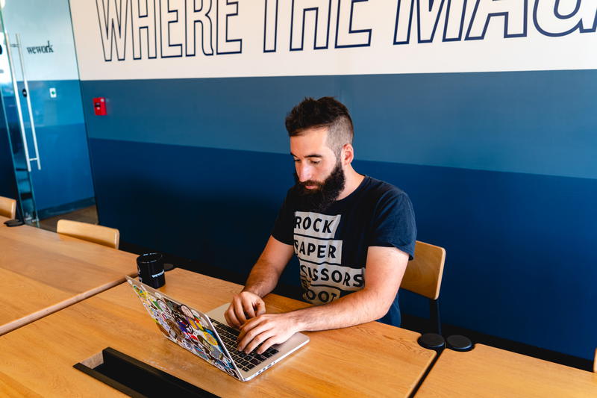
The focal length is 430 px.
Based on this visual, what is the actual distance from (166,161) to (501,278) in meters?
2.54

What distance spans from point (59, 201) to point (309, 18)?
3.76m

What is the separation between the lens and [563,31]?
1.91 m

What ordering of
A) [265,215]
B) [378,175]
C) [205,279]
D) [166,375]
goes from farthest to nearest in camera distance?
[265,215] > [378,175] > [205,279] > [166,375]

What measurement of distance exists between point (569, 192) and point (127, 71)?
10.5 ft

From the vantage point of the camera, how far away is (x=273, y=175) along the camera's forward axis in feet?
9.48

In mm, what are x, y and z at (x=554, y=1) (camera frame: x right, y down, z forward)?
(1142, -881, 1902)

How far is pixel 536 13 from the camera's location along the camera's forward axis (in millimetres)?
1942

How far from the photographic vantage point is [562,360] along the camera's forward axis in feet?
7.36

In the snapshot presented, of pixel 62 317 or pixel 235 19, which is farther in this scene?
pixel 235 19

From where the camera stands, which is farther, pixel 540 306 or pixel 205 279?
pixel 540 306

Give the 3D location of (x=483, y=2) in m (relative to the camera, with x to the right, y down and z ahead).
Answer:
(0.88, -0.94, 2.04)

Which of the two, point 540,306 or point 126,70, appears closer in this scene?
point 540,306

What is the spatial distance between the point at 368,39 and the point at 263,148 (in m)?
0.98

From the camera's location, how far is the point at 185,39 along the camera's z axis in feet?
10.1

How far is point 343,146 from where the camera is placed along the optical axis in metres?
1.54

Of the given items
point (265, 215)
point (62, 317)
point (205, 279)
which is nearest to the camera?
point (62, 317)

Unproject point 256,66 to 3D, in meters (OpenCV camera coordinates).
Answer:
(-0.28, -0.87, 2.81)

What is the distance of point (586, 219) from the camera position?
2.05 meters

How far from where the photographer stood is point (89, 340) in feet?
4.03

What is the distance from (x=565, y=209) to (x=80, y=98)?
15.7 ft

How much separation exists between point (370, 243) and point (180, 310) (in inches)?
27.0

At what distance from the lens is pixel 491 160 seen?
7.22 ft
